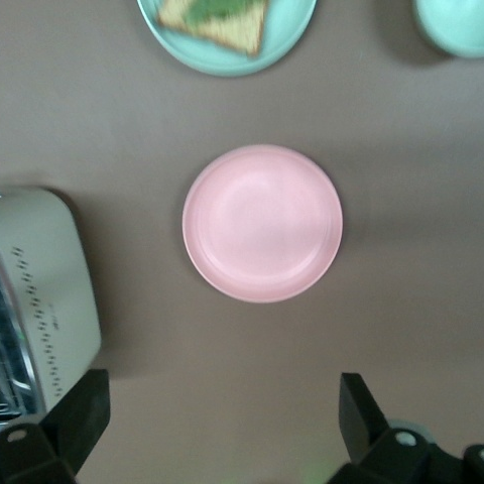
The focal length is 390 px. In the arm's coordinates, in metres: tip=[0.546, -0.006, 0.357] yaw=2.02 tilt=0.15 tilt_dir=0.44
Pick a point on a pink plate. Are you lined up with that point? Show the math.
Pink plate: pixel (262, 223)
Where the gripper would land: (242, 229)
Error right in the image ≈ 0.027 m
Error up in the image ≈ 0.007 m
Image right, in the arm's axes = (cos(yaw), sin(yaw)) = (cos(2.02), sin(2.02)) = (-0.434, 0.901)
Image up, in the arm's axes = (-sin(yaw), cos(yaw)) = (-0.901, -0.434)
Move = error right × image right + error up × image up = 0.027 × (-0.434, 0.901) + 0.007 × (-0.901, -0.434) = (-0.018, 0.021) m
Goal = tip + move = (0.546, -0.006) + (-0.018, 0.021) = (0.528, 0.015) m
Distance to move = √((-0.018)² + 0.021²) = 0.028 m
Lined up (within 0.02 m)? 0.028 ≥ 0.02, so no
